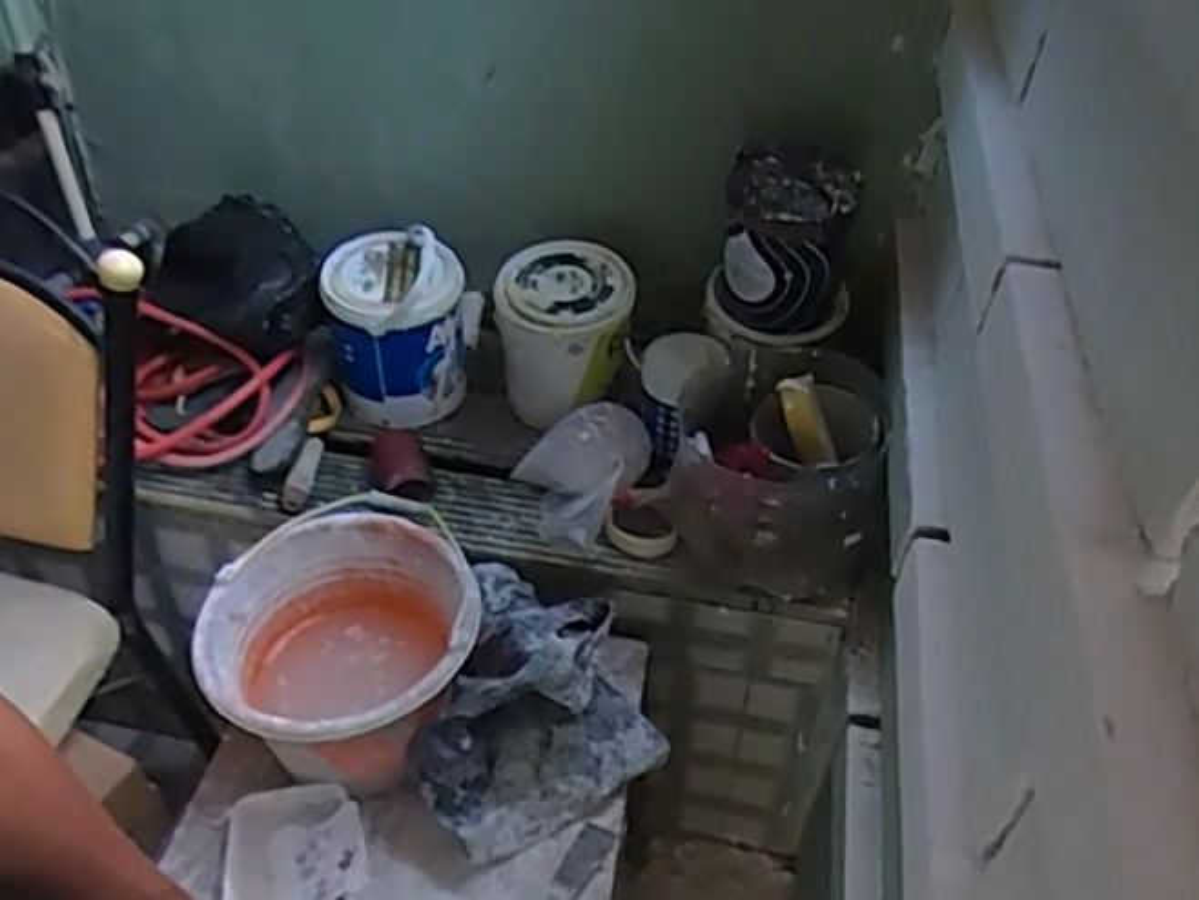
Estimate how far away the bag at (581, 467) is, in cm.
130.1
